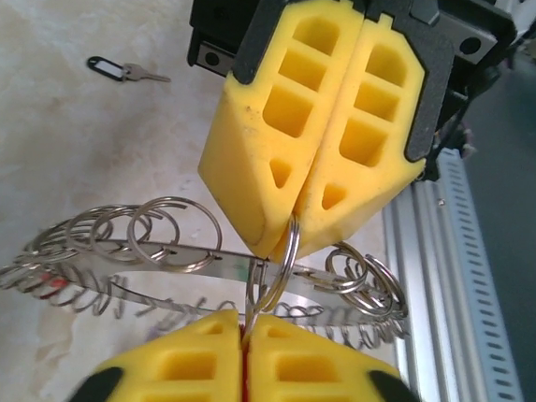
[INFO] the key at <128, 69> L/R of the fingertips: Left.
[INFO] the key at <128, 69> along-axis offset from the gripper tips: 35.7 cm.
